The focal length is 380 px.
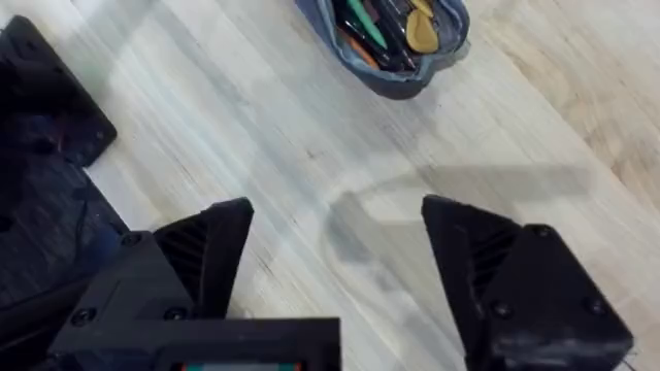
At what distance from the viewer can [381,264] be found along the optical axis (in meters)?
0.40

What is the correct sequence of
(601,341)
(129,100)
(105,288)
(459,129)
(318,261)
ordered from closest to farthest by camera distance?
1. (601,341)
2. (105,288)
3. (459,129)
4. (318,261)
5. (129,100)

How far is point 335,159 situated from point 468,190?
0.14 meters

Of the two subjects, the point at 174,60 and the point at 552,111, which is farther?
the point at 174,60

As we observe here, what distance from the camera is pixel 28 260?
1.61m

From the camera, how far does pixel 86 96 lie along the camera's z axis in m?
0.46

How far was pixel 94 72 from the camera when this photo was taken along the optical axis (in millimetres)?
460

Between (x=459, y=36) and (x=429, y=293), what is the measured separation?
0.25 metres

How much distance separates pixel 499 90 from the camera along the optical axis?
1.195ft

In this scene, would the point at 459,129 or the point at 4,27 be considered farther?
the point at 4,27

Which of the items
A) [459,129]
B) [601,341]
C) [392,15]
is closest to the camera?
[601,341]

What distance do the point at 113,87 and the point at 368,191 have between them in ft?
1.09

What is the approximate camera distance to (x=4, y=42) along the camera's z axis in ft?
1.54

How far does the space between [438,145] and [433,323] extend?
18.5cm

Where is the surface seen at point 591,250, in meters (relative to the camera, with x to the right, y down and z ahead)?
(0.244, 0.068, 0.358)

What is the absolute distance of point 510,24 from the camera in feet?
1.17

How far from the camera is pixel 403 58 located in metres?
0.35

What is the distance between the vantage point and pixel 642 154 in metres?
0.34

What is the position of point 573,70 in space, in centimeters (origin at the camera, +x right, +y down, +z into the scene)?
(22.2, -10.2, 34.9)

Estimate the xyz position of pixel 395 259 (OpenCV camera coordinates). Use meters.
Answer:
(0.064, 0.084, 0.399)

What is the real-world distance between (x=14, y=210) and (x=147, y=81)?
1.64 metres

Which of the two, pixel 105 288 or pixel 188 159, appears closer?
pixel 105 288
